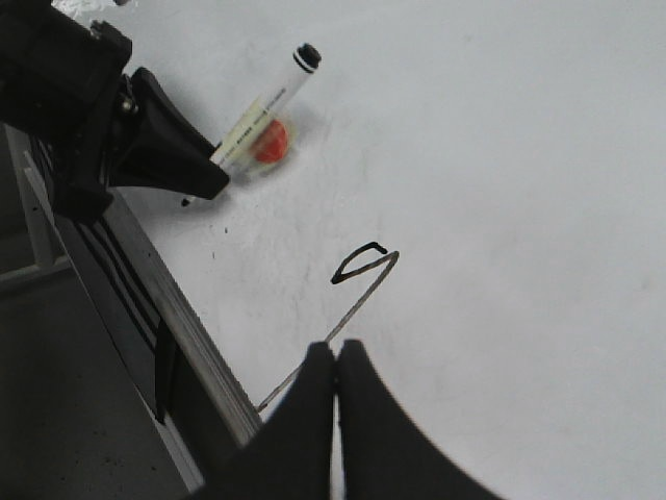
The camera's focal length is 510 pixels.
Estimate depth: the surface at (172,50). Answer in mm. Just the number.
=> 411
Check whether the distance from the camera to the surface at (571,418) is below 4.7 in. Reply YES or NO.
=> NO
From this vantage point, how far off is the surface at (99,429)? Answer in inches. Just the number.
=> 46.1
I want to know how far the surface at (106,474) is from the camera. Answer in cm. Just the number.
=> 112.7
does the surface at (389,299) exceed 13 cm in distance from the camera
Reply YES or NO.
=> YES
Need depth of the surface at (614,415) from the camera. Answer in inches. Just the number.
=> 9.3
